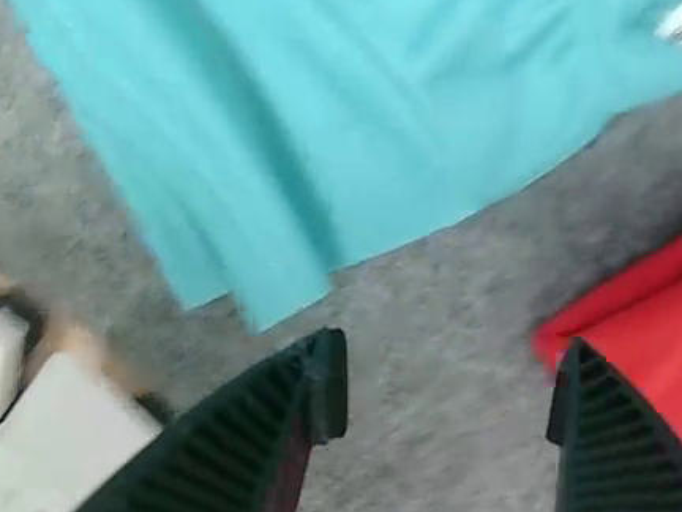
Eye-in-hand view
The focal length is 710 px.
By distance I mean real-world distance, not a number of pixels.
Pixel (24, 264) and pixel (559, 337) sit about 17.0 centimeters from each other.
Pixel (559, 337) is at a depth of 23.5 centimeters.
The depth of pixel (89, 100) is 20.4 centimeters.
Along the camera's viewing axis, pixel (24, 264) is 22.2 centimeters out.
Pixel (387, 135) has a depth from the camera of 21.6 centimeters.
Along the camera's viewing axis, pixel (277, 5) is 19.9 centimeters out.
